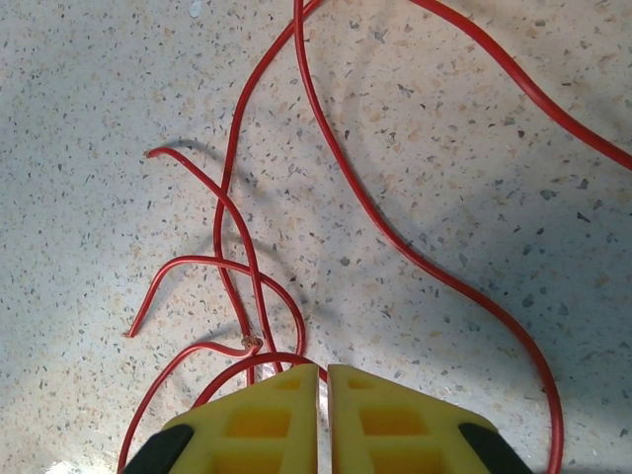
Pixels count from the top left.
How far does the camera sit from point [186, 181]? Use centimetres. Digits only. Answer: 17.9
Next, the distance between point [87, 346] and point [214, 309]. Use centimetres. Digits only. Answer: 8.7
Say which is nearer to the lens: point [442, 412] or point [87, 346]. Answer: point [442, 412]
